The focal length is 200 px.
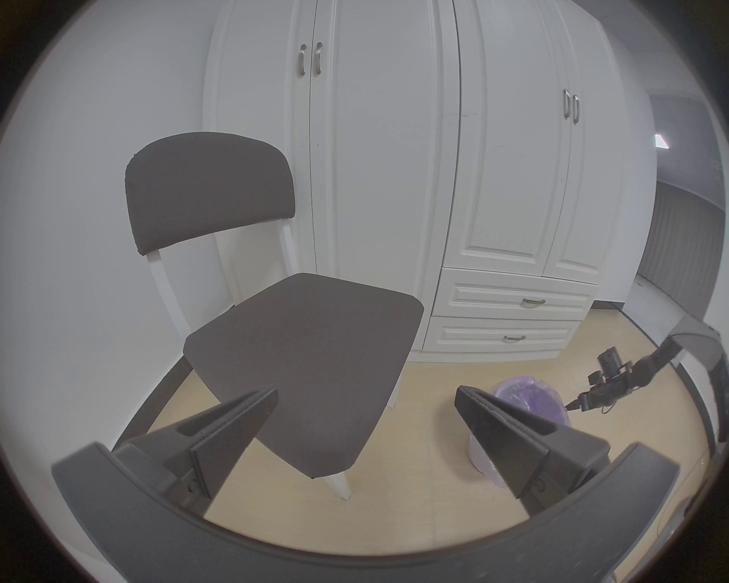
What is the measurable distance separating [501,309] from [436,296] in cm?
26.9

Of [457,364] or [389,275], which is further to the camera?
[457,364]

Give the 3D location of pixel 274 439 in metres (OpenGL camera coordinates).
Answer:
(-0.097, -0.159, -0.172)

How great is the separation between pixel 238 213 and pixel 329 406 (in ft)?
1.32

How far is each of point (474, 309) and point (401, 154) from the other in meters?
0.55

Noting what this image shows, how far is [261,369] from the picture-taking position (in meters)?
0.25

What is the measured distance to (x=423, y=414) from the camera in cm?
60.5

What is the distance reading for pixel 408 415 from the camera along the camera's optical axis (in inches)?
23.77

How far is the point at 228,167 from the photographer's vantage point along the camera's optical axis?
1.010ft

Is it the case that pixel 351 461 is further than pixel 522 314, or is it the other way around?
pixel 522 314

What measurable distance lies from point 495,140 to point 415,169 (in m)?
0.25

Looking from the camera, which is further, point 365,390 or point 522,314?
point 522,314

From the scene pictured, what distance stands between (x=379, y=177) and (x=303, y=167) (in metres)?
0.21

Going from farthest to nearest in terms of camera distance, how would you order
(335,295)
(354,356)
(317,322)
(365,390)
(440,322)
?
(440,322) > (335,295) > (317,322) > (354,356) > (365,390)

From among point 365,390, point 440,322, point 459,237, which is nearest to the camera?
point 365,390

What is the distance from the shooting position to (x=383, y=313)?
1.250 ft

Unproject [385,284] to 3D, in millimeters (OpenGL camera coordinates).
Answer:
(72, 29, -641)

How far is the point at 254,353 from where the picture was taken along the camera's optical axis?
0.28 meters

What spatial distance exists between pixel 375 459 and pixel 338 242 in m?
0.67

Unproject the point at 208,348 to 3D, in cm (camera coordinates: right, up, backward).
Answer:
(-26.4, -9.5, -27.4)

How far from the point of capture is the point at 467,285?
2.000ft

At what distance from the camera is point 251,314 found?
0.36m

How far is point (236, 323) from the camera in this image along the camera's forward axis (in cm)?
33.6
